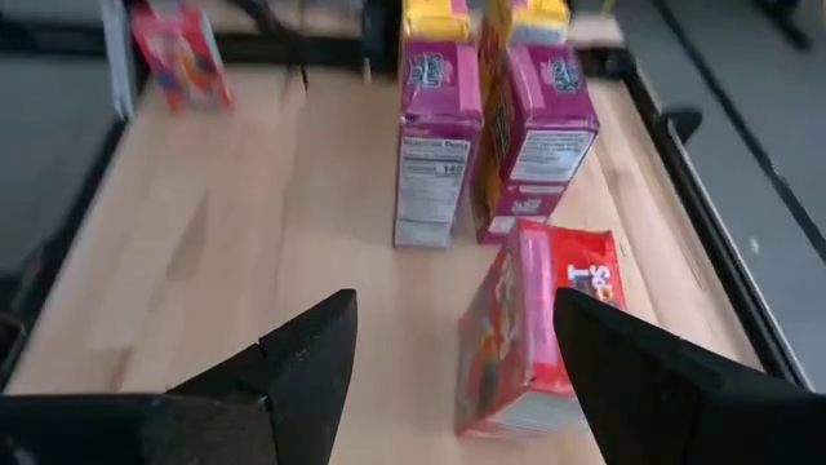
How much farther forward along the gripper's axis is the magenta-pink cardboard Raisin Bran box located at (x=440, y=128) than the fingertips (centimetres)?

Approx. 12.0 centimetres.

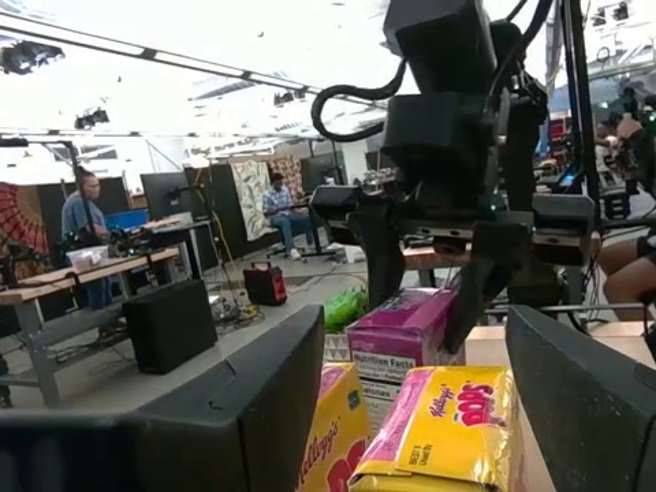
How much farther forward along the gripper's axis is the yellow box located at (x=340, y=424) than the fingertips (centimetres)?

Approx. 5.9 centimetres.

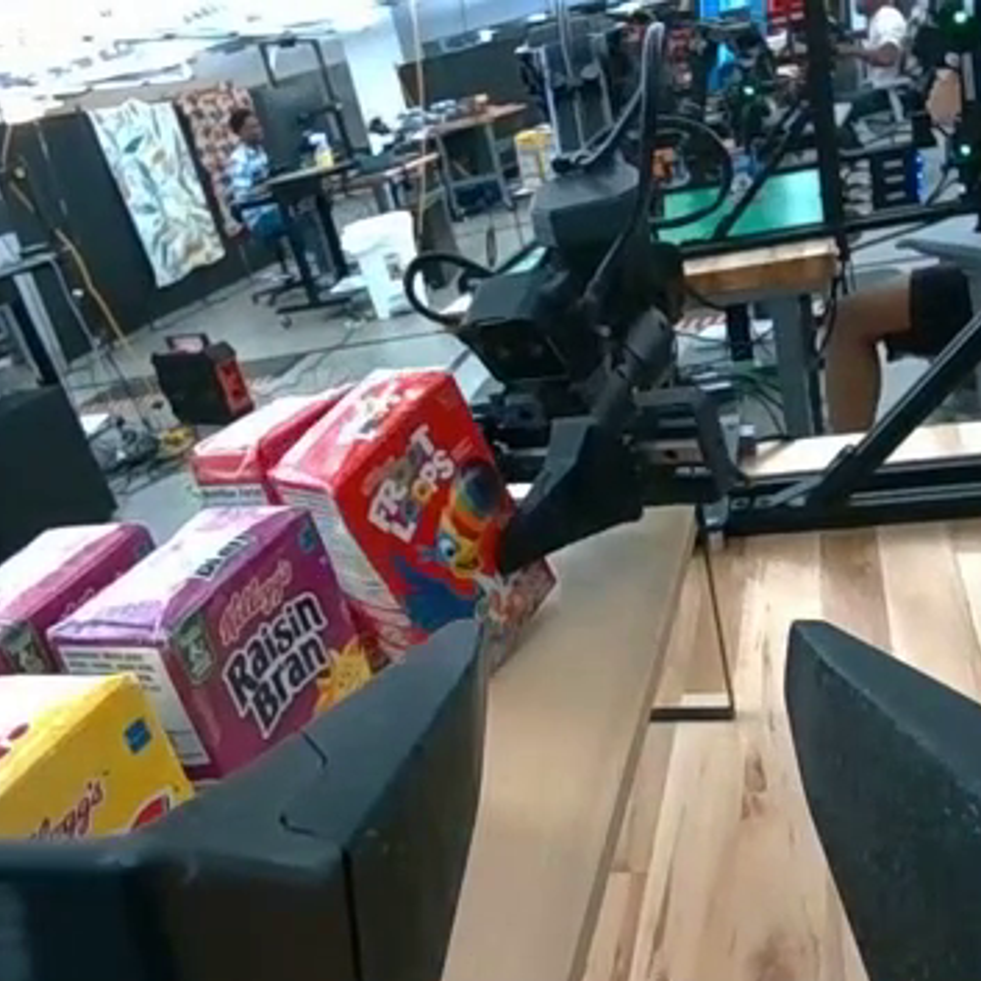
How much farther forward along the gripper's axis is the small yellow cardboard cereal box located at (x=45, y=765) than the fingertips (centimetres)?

Approx. 6.9 centimetres.

